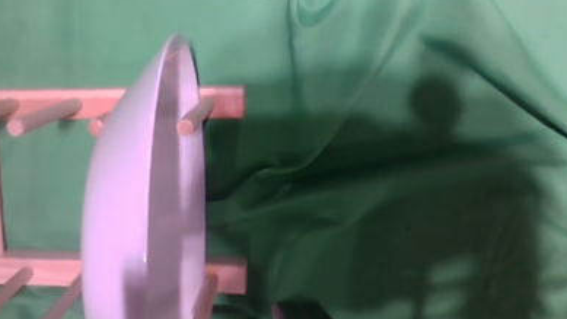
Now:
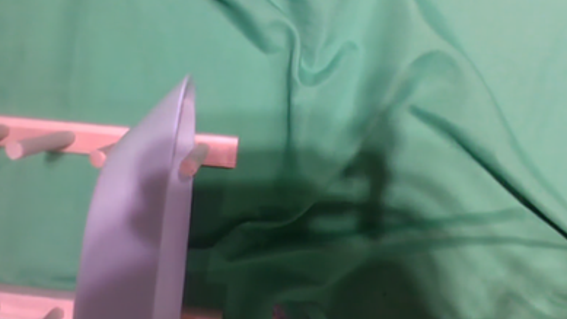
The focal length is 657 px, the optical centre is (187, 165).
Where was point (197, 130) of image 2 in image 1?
[200, 84]
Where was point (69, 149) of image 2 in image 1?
[78, 116]
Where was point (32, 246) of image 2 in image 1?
[56, 213]
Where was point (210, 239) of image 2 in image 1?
[226, 191]
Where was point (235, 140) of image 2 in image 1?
[240, 90]
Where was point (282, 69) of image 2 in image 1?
[281, 11]
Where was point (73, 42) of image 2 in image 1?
[70, 8]
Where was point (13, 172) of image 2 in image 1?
[30, 143]
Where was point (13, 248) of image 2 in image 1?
[39, 216]
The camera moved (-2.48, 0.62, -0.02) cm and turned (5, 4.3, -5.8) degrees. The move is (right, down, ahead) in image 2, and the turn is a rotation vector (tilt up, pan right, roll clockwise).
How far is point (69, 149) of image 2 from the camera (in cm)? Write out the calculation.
Same point in image 1: (78, 116)
Lens distortion: small
Corrected for the turn = (78, 116) rotated by (-5, -4.3, 5.8) degrees = (30, 160)
Shift in x = 30 − 69 = -39 px
Pixels from centre = 30 − 187 = -157 px
Depth = (focal length × move right − pixels from centre × move ahead) ÷ shift = (657 × (-2.48) − (-157) × (-0.02)) ÷ (-39) = (-1629.36 − 3.14) ÷ (-39) = -1632.5 ÷ (-39) = 41.9 cm
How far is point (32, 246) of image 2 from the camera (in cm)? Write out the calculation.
Same point in image 1: (56, 213)
Lens distortion: small
Corrected for the turn = (56, 213) rotated by (-5, -4.3, 5.8) degrees = (-5, 256)
Shift in x = -5 − 32 = -37 px
Pixels from centre = -5 − 187 = -192 px
Depth = (focal length × move right − pixels from centre × move ahead) ÷ shift = (657 × (-2.48) − (-192) × (-0.02)) ÷ (-37) = (-1629.36 − 3.84) ÷ (-37) = -1633.2 ÷ (-37) = 44.1 cm
